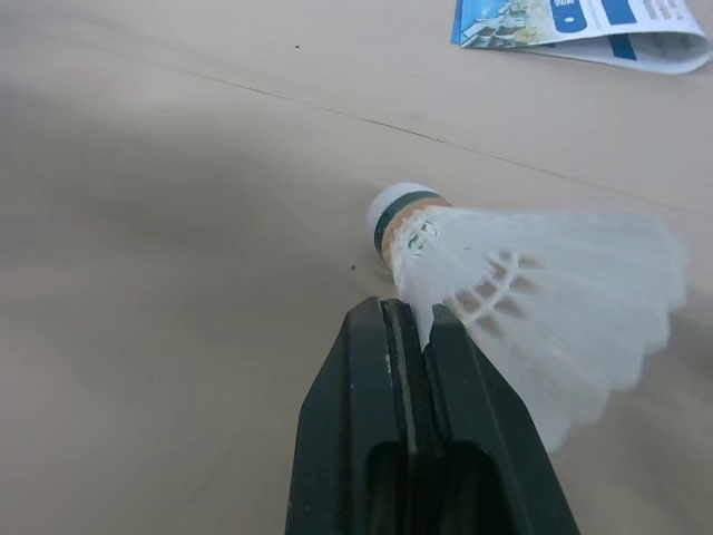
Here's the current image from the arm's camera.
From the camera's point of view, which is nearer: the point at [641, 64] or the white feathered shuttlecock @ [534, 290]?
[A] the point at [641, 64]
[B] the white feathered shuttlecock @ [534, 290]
B
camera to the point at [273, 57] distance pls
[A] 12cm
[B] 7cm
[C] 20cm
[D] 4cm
C
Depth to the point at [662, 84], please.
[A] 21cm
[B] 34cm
A
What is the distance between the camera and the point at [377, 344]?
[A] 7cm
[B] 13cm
A
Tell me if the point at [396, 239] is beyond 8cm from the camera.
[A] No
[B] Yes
B
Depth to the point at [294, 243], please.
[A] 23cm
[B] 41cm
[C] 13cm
C
